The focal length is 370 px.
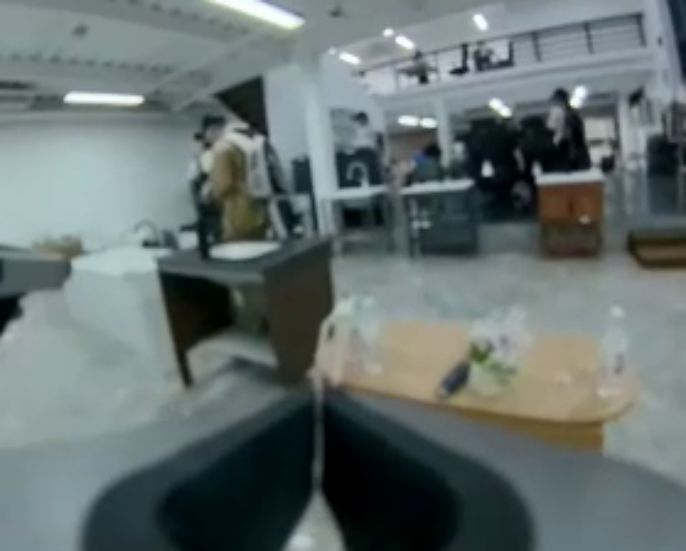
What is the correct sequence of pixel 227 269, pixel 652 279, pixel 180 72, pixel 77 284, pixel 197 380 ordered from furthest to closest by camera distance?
pixel 180 72 > pixel 77 284 > pixel 652 279 > pixel 197 380 > pixel 227 269

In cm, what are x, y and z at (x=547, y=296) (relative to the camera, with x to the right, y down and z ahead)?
(151.3, 18.8, 262.0)

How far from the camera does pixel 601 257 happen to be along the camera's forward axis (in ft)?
10.450

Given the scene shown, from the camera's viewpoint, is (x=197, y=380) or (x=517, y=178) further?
(x=517, y=178)

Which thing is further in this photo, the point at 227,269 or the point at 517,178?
the point at 517,178

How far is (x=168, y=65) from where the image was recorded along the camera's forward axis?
14.385 ft

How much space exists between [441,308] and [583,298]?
1.037 metres

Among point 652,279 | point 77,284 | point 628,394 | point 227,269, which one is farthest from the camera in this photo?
point 77,284

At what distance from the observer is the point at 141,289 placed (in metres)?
2.401

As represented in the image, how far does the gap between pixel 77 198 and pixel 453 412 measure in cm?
641.3

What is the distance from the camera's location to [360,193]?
423.0 centimetres

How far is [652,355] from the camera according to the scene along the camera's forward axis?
64.80 inches

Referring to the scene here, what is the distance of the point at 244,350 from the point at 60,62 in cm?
436.0

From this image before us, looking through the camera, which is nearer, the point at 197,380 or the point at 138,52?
the point at 197,380

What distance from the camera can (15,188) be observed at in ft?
14.247

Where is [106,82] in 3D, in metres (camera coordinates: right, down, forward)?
(-3.144, -2.478, 3.927)

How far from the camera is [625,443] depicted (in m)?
1.205

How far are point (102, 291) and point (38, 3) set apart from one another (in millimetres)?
2418

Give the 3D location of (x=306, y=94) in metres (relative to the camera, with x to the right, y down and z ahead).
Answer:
(-0.465, -2.334, 4.409)

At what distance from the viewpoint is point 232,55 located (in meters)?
4.548

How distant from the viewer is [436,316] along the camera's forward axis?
2.634m

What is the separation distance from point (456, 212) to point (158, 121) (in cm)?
560.1

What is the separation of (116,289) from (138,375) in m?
0.702
